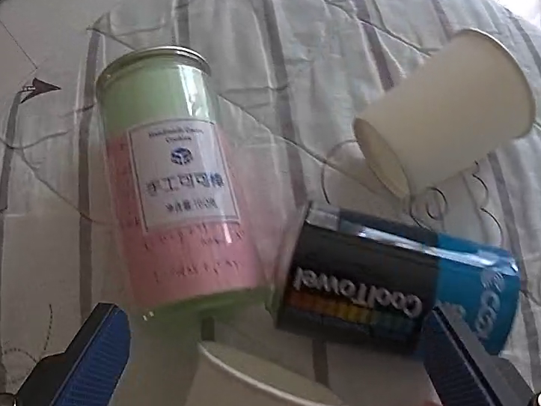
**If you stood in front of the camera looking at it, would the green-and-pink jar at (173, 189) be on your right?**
yes

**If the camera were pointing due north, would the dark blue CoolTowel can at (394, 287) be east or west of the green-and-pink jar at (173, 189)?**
east

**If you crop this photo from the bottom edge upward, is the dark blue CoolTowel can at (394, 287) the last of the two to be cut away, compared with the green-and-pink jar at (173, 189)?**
no

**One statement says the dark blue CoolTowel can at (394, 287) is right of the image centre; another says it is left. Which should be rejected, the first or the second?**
the second

